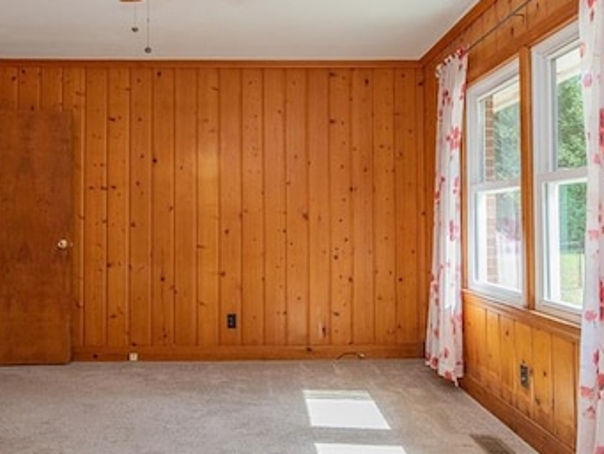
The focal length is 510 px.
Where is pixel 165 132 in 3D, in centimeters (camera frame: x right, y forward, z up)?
(-116, 415, 80)

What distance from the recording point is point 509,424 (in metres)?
2.99

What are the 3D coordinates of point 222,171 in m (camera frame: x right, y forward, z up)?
(-0.69, 4.23, 0.47)

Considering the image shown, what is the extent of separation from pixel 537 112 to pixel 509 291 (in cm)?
105

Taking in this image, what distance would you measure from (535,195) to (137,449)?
7.98 feet

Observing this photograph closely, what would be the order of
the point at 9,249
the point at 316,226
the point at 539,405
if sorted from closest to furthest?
the point at 539,405 → the point at 9,249 → the point at 316,226

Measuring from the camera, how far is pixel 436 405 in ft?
10.7

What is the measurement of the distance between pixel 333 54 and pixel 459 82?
3.54ft

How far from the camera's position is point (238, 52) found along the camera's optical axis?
404 cm

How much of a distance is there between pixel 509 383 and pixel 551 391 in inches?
16.0

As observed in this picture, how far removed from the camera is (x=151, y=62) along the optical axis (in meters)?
4.11

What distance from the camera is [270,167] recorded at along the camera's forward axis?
14.1 feet

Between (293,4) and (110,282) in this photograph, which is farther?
(110,282)

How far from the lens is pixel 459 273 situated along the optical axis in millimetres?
3704

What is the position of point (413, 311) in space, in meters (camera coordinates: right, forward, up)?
(0.89, 4.44, -0.71)

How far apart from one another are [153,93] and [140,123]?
272mm

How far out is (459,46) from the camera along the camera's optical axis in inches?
151

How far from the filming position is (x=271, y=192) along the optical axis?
169 inches

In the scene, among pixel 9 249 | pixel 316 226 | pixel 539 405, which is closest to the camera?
pixel 539 405

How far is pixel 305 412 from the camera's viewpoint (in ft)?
9.94

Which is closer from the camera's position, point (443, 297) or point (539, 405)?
point (539, 405)

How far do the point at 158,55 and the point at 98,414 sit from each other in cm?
279
